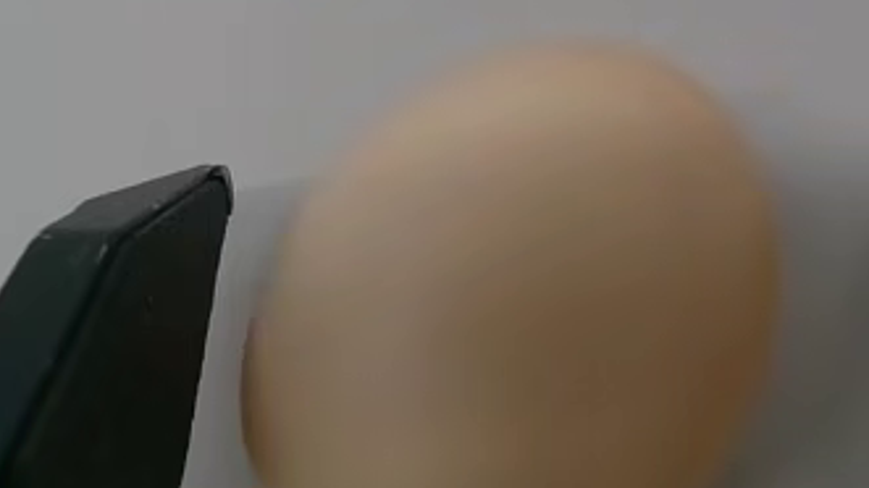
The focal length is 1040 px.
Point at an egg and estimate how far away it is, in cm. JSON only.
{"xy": [515, 321], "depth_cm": 7.8}
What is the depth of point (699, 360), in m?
0.079
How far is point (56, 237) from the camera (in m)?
0.076
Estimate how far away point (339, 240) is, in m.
0.085
